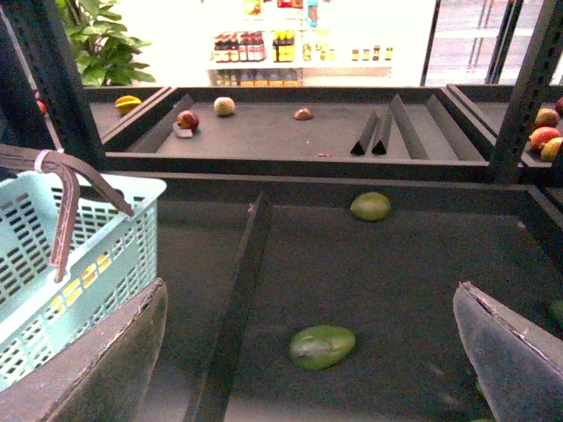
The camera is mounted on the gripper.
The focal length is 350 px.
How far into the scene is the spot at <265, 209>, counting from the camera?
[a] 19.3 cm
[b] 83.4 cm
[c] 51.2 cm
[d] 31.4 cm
[b] 83.4 cm
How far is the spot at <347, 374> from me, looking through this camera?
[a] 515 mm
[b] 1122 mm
[a] 515 mm
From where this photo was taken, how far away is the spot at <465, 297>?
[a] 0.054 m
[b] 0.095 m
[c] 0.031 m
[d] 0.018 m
[b] 0.095 m
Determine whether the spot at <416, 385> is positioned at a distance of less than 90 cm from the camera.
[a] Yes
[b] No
[a] Yes
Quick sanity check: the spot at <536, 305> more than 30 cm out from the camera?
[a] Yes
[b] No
[a] Yes
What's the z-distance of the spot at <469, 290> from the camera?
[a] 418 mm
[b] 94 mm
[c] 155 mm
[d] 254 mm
[b] 94 mm
